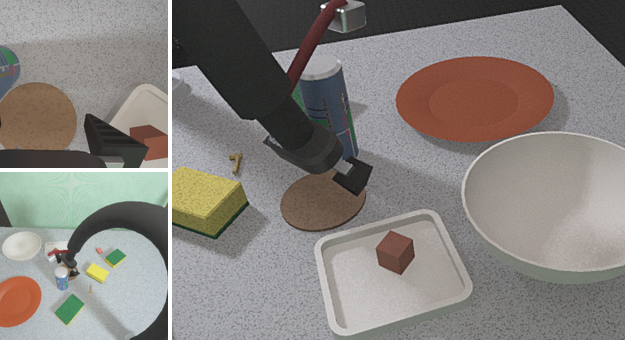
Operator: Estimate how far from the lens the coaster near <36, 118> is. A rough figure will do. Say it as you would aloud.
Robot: Eighteen centimetres.
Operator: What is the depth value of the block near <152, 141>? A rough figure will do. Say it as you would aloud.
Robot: Twenty centimetres.
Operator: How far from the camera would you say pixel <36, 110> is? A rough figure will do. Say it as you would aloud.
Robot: Eighteen centimetres.
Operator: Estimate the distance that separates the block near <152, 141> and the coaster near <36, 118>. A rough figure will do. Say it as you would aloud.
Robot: Thirteen centimetres.
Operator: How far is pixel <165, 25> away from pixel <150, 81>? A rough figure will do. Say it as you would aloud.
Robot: Seven centimetres.
